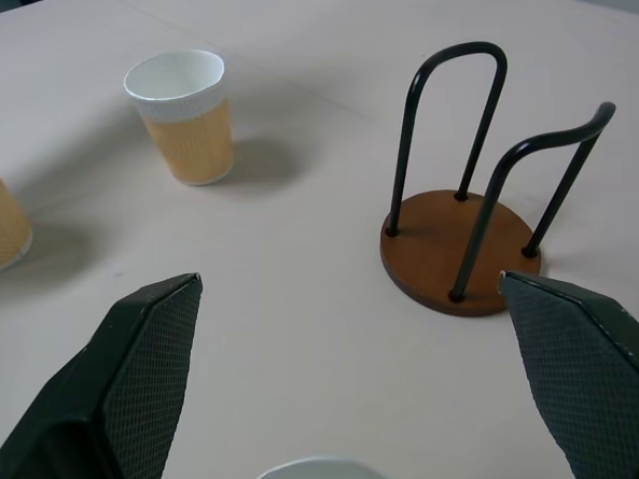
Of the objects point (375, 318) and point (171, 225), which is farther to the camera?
point (171, 225)

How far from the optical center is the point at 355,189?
0.341 meters

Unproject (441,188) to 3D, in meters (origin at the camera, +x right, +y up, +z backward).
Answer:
(0.095, 0.040, -0.337)

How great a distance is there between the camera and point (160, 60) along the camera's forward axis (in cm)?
32.5

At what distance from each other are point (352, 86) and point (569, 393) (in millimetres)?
411

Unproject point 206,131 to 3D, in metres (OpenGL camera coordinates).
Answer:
(-0.085, 0.081, -0.317)

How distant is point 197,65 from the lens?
1.076 feet

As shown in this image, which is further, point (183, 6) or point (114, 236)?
point (183, 6)

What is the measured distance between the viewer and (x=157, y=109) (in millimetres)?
290

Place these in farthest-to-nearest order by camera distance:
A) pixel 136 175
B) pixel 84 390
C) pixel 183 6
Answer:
pixel 183 6 > pixel 136 175 > pixel 84 390

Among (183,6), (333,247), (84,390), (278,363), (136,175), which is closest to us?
(84,390)

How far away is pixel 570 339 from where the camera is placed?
77mm

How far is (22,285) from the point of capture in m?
0.292

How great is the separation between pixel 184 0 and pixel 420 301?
1.927ft

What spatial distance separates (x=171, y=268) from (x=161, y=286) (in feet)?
0.725

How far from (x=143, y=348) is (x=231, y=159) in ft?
1.009

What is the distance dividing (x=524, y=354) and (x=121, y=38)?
61.7cm

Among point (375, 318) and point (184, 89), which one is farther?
point (184, 89)

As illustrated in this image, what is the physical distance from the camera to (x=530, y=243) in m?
0.268

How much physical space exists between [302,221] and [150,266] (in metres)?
0.115

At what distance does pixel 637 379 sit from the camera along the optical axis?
0.205ft

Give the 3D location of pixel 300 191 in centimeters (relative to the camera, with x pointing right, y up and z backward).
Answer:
(-1.6, 3.9, -34.3)

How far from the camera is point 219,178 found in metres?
0.356
